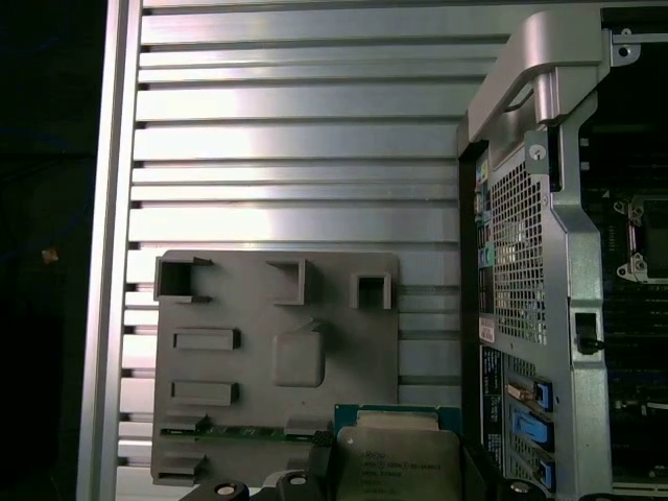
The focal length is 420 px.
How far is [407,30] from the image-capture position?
1.279 ft

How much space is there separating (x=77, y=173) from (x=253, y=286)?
1264 millimetres

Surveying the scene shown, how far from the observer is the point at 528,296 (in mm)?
239

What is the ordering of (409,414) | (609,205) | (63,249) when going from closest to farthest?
1. (409,414)
2. (609,205)
3. (63,249)

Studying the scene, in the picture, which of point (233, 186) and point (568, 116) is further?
point (233, 186)

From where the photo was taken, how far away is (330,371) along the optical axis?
364mm

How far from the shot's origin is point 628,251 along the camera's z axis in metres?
0.335

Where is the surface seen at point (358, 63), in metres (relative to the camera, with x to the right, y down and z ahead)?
(0.023, -0.184, 0.390)

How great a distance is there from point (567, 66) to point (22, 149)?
1637 mm

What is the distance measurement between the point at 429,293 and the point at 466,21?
0.853 ft

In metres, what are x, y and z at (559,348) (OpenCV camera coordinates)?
(0.110, 0.044, 0.200)

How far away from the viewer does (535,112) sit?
0.218 metres

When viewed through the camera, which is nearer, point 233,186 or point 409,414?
point 409,414

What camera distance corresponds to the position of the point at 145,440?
1.227 feet

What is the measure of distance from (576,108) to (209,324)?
31.5cm

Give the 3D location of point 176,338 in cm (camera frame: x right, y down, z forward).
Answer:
(-13.9, 7.3, 36.6)

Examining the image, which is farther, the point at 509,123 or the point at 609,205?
the point at 609,205

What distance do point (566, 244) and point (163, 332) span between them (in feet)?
1.062

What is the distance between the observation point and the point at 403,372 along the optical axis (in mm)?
366

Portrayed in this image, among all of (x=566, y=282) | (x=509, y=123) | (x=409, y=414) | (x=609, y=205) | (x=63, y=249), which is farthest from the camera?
(x=63, y=249)

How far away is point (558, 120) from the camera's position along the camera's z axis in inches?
8.42

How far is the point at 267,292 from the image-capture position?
36.8cm

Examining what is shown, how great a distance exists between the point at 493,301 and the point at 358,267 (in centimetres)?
11.8
